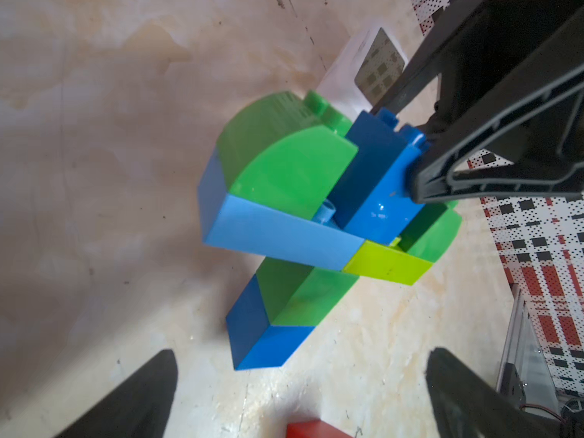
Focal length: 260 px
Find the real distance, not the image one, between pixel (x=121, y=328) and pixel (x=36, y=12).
About 0.155 meters.
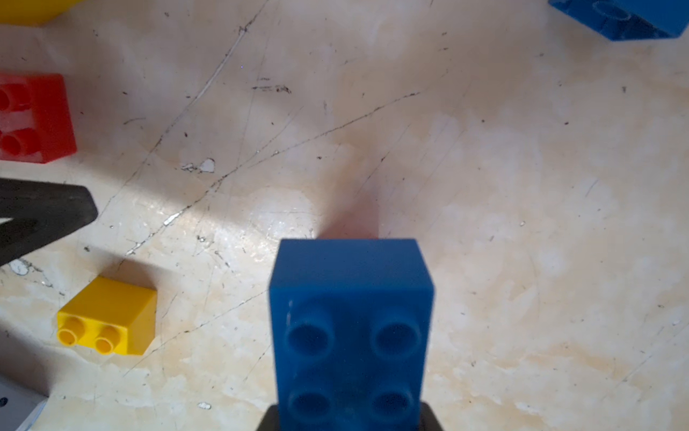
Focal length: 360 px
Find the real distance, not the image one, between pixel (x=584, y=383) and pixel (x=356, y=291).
About 0.210 meters.
